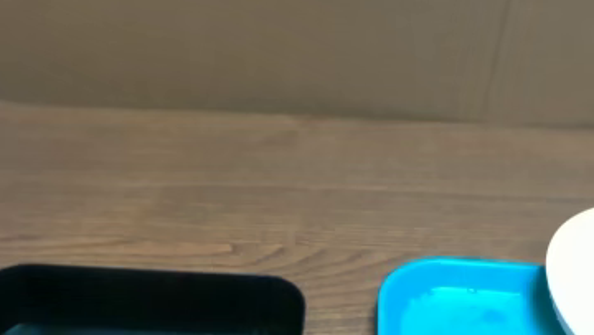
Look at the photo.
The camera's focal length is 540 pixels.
How much distance separates the camera from pixel (462, 283), in millimetres? Return JSON.
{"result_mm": 354}

Of pixel (114, 106) and pixel (365, 165), which lies nearer to the camera? Return JSON.
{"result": "pixel (365, 165)"}

Need to know the nearer one: pixel (314, 126) or pixel (401, 236). Return JSON.
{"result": "pixel (401, 236)"}

